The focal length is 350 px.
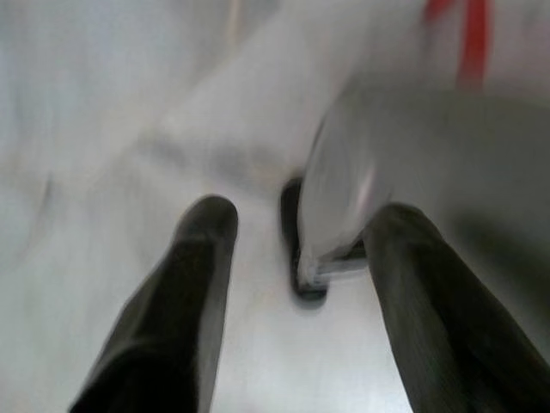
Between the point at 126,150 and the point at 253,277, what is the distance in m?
0.292

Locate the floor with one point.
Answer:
(104,103)

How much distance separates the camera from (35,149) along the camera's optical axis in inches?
22.13

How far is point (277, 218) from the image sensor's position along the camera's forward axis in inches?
22.29

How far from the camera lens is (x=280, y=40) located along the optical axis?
1.843 ft

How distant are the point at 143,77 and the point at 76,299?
37.6cm

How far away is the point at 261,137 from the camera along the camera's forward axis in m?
0.566

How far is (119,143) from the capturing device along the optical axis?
0.566 m

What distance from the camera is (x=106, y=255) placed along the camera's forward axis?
1.859 ft

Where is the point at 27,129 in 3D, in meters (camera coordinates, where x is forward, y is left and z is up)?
(0.561, 0.399, 0.120)

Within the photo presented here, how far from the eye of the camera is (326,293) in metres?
0.565

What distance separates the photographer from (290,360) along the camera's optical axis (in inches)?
22.32

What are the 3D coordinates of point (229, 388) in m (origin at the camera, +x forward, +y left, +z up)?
(0.565, 0.076, -0.300)

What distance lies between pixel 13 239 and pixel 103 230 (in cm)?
14.6

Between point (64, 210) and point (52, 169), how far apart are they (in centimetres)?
6.9
